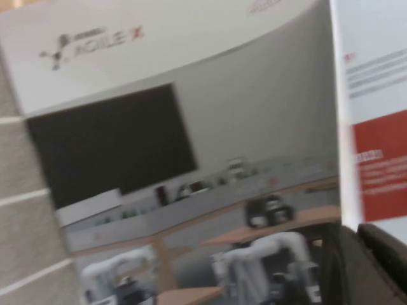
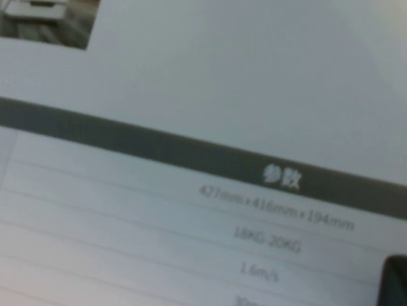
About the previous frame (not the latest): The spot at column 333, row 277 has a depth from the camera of 0.10 m.
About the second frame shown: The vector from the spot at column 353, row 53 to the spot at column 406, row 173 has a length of 0.03 m.
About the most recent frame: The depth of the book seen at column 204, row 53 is 0.16 m.
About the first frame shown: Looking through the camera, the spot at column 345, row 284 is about 0.08 m away.
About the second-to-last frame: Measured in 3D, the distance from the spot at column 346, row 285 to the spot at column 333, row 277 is 0.02 m.
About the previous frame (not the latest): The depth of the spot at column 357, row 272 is 0.08 m.
